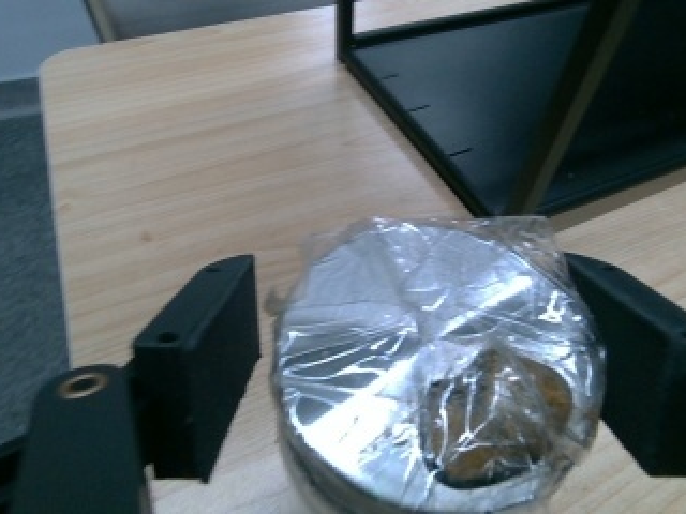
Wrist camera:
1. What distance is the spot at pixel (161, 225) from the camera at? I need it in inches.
11.3 inches.
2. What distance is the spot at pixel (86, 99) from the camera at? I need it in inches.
14.8 inches.
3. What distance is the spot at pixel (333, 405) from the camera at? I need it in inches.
2.8 inches.
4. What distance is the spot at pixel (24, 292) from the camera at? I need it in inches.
41.1 inches.
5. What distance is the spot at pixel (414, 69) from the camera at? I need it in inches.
15.9 inches.
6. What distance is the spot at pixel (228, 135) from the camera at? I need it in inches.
13.6 inches.
